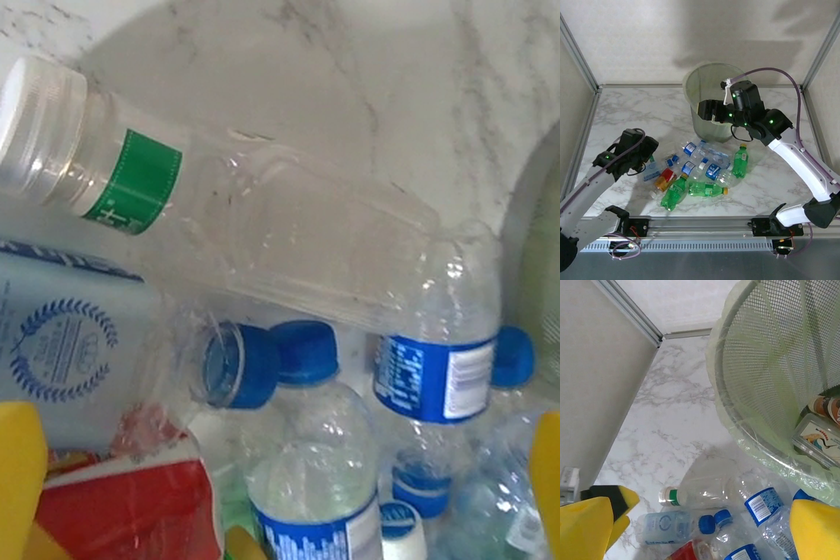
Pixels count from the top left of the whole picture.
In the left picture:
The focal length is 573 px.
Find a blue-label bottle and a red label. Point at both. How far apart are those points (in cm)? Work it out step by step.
Blue-label bottle: at (356, 491), depth ≈ 23.4 cm
Red label: at (123, 514), depth ≈ 17.8 cm
Gap across the image ≈ 8.3 cm
Depth gap = 23.4 - 17.8 = 5.6 cm
Straight-line distance = sqrt(gap across the image^2 + depth gap^2) = sqrt(8.3^2 + 5.6^2) = 10.0 cm
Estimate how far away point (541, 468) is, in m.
0.09
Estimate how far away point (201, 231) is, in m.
0.18
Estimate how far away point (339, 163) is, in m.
0.27
